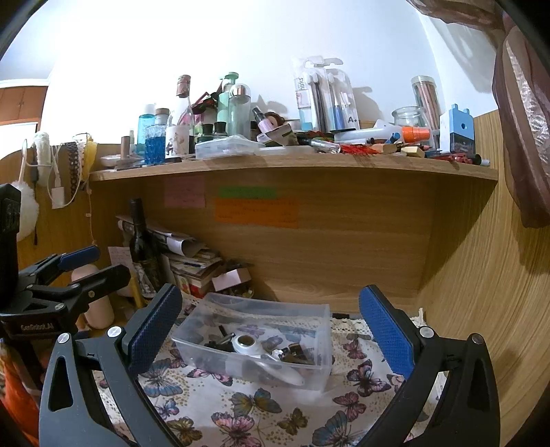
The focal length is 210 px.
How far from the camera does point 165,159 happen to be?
1.050ft

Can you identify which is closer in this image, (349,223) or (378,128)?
(378,128)

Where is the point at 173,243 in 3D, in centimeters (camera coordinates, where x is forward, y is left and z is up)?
(43.7, 21.2, -3.3)

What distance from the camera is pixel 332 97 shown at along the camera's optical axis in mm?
347

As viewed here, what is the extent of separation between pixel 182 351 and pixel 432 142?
1.624 feet

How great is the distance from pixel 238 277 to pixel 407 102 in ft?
1.85

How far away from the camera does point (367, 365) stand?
301 mm

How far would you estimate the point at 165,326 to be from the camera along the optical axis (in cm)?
8.4

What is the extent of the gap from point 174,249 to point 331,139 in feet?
1.28

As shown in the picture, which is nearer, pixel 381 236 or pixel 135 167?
pixel 135 167

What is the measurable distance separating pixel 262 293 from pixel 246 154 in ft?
1.30

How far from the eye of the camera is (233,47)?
41.6 cm

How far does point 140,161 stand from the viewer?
376mm

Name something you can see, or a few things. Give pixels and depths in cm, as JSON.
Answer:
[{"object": "cluttered shelf", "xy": [292, 160], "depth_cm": 23.0}]

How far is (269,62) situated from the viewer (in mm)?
405

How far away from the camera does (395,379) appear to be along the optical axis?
9.91 inches

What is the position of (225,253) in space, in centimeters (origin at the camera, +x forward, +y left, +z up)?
(55.0, 11.6, -6.6)

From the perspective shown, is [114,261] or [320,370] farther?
[114,261]
